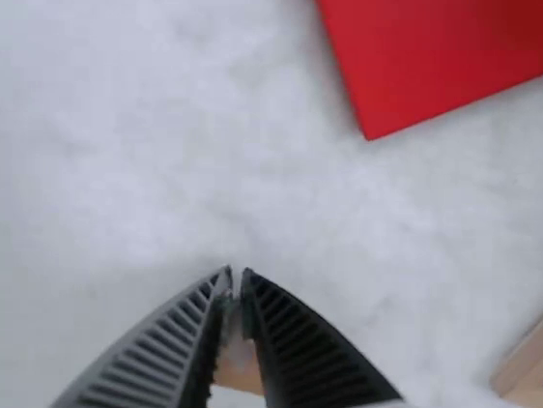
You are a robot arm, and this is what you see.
Q: Estimate how far from the lens the red triangle @ (434,41) is.
1) 17.6 cm 2) 9.9 cm
A: 2) 9.9 cm
Q: Q: distance between point (92,95) and the red triangle @ (434,41)?
1) 17.1 cm 2) 8.2 cm
A: 2) 8.2 cm
Q: Kindly provide the distance between point (185,93) and point (190,139). [cm]
A: 1.2 cm
Q: Camera-to-point (190,139) range?
1) 19.5 cm 2) 11.4 cm
A: 2) 11.4 cm
Q: distance from point (189,88) to point (260,56) in cm?
A: 1.9 cm
